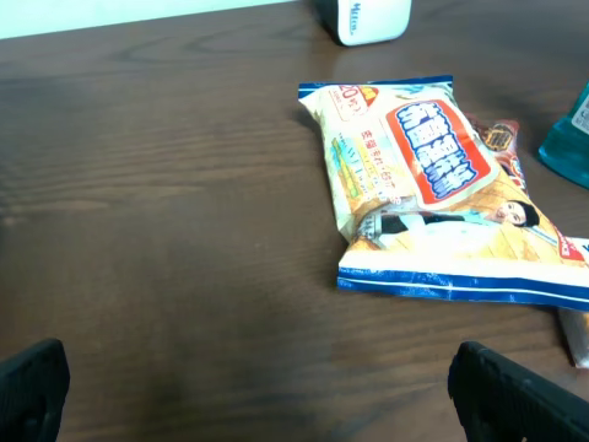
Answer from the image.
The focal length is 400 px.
(1) Give me the fingertip distance to the yellow snack bag at (453, 238).
Solution: 15.6 centimeters.
